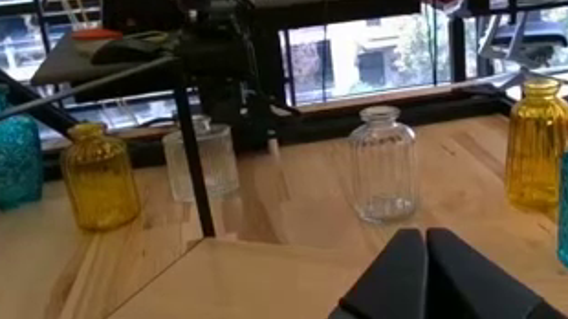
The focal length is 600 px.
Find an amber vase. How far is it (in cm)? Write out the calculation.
Pixel: (543, 134)
Edges: (529, 210), (551, 79)
Size in the image = √((551 - 529)² + (210 - 79)²) = 133 px
Actual size ≈ 12.0 cm
Distance from the camera = focal length · actual size / size in the image = 600 · 12.0 / 133 = 54.1 cm
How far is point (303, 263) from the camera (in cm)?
39.7
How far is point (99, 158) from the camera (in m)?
0.564
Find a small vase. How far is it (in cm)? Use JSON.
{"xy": [0, 147], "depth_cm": 61.6}
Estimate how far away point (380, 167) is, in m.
0.541
